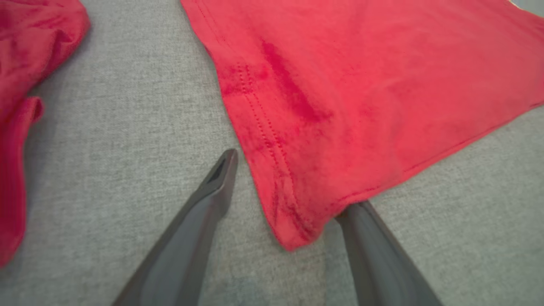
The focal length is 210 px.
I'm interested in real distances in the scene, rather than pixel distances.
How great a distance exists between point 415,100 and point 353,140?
5.4cm

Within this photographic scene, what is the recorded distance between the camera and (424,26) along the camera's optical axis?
0.158m

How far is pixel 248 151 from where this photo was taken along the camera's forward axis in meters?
0.096

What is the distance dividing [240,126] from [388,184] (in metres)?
0.073

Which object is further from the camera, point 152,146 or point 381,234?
point 152,146

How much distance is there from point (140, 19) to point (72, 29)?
3.8 cm

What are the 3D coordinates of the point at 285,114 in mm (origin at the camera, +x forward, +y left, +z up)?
(105, -7, 16)

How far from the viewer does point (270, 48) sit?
0.122 meters

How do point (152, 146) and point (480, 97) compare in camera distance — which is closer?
point (152, 146)

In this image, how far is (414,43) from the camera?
0.475 ft

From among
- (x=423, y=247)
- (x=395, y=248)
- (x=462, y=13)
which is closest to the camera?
(x=395, y=248)

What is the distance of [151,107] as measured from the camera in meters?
0.099

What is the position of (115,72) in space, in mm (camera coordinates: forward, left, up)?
(107, 83, 39)

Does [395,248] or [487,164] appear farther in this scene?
[487,164]

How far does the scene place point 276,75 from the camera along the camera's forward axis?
11.5 centimetres

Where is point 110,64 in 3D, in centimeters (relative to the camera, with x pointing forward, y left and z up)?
(10.9, 8.7, 4.4)

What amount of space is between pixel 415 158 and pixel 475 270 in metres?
0.056

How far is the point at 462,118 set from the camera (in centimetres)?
12.0

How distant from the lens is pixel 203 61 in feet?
0.386

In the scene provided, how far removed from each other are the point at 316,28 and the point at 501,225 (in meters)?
0.154

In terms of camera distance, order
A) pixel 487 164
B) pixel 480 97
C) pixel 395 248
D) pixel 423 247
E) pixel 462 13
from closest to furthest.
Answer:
1. pixel 395 248
2. pixel 423 247
3. pixel 487 164
4. pixel 480 97
5. pixel 462 13

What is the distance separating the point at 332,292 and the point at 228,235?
45mm

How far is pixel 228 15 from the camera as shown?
138 millimetres
